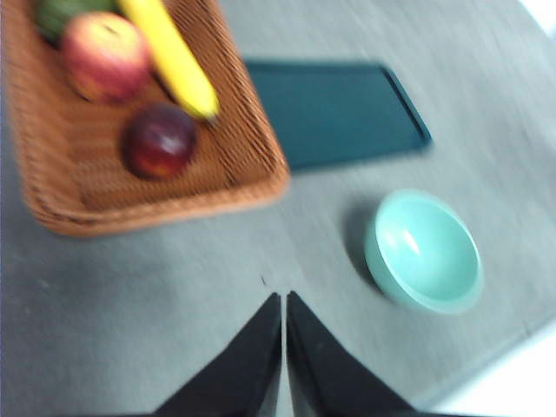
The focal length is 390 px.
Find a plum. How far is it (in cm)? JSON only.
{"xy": [158, 142], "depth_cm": 30.9}
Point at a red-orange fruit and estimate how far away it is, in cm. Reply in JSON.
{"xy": [105, 54], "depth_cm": 31.9}
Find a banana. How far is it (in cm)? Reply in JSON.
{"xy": [171, 56], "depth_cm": 37.4}
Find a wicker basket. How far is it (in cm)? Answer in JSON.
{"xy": [261, 148], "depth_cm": 35.8}
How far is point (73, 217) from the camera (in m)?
0.261
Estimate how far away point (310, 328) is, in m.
0.096
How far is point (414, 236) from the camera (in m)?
0.446
